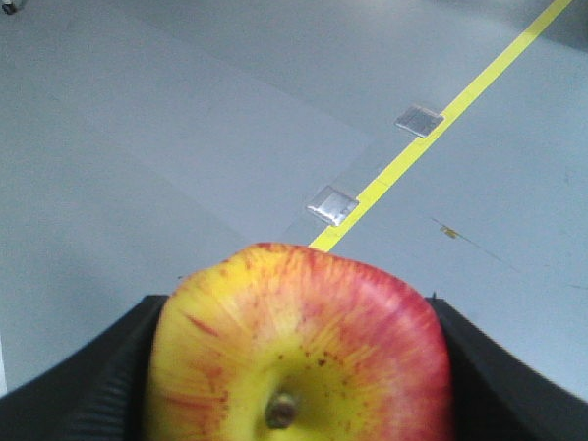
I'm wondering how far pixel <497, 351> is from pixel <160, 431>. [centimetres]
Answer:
~6.7 centimetres
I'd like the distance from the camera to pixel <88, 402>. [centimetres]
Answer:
Maybe 7.5 centimetres.
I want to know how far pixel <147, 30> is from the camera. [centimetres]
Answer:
The camera is 207.0 centimetres from pixel <147, 30>.
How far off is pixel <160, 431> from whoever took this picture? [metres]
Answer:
0.094 metres or so.
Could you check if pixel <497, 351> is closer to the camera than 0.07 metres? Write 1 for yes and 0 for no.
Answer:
0
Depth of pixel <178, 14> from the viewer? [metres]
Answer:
About 2.126 metres.
